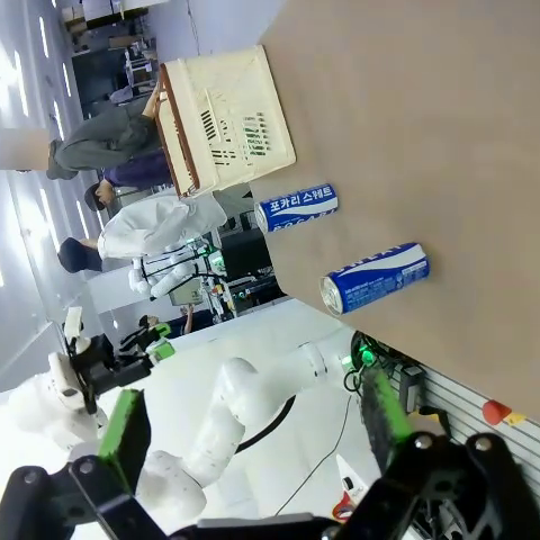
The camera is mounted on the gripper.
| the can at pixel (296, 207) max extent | 0.139 metres. |
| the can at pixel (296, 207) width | 0.048 metres. |
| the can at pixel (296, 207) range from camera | 0.642 metres. |
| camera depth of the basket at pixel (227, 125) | 0.716 metres. |
